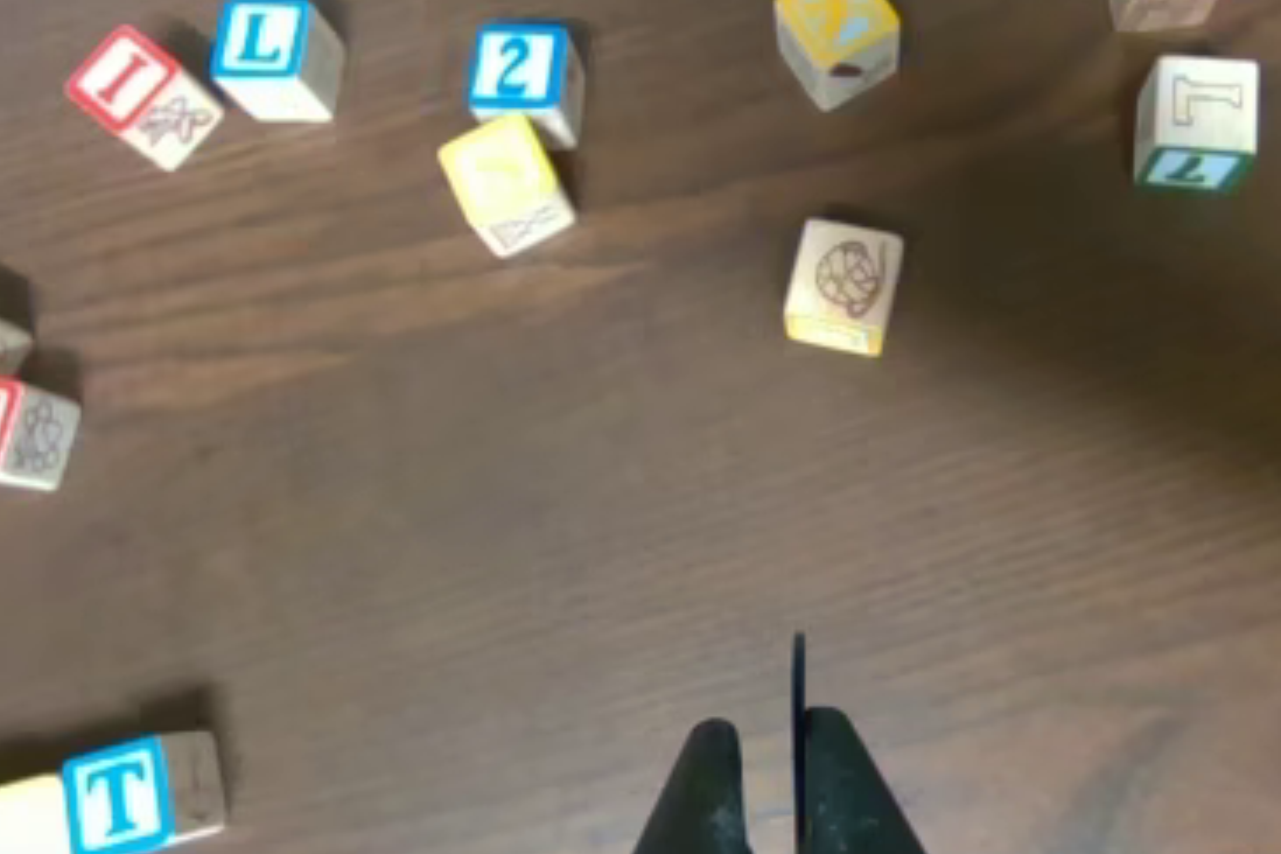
The span of the yellow cube near (495, 162) from edge to edge is 2.9 cm.
The yellow cube near (495, 162) is at a depth of 35.3 cm.
The distance from the camera to the block near (131, 89) comes out to 37.0 cm.
